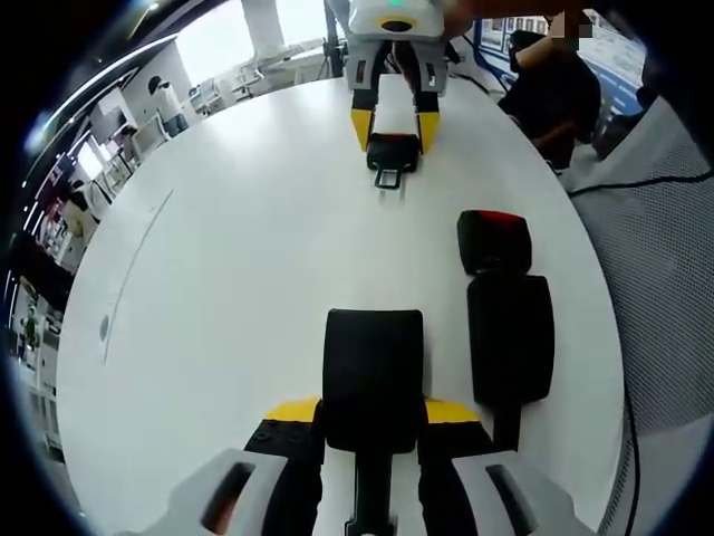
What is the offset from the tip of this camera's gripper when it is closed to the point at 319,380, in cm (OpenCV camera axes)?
(-3.4, -0.1, 2.0)

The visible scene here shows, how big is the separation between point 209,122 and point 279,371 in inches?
27.87

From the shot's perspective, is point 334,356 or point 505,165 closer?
point 334,356

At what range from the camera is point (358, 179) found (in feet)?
0.70

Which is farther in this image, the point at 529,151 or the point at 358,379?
the point at 529,151

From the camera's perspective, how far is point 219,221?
0.21m

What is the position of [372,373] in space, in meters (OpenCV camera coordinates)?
(0.001, 0.039, 0.101)

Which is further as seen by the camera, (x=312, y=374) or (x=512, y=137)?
(x=512, y=137)

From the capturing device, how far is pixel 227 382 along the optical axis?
13.6 cm

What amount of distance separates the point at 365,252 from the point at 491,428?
14.8 cm

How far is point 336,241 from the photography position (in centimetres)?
18.0

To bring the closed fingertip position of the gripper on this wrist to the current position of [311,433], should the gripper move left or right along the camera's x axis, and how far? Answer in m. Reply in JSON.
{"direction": "left", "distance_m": 0.025}

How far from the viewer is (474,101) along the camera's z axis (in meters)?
0.33

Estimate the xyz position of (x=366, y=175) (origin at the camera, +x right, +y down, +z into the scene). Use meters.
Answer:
(-0.003, -0.108, 0.214)

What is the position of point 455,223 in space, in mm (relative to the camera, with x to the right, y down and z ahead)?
(70, -51, 180)

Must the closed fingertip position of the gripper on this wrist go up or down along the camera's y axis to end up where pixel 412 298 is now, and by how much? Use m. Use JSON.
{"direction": "up", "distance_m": 0.051}

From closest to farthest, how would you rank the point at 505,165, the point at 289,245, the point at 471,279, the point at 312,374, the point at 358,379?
the point at 358,379 → the point at 312,374 → the point at 471,279 → the point at 289,245 → the point at 505,165

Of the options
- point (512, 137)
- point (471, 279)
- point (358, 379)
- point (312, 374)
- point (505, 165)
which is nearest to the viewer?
point (358, 379)

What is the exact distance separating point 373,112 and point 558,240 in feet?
0.72

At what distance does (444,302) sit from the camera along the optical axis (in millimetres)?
152

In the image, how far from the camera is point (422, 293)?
156 mm

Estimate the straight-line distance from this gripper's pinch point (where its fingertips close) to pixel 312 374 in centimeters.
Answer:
4.5

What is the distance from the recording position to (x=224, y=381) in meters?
0.14

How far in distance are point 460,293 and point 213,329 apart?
18.5 cm

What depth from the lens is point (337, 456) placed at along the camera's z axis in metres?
0.11

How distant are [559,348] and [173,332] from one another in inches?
12.35

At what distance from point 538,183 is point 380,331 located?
252 millimetres
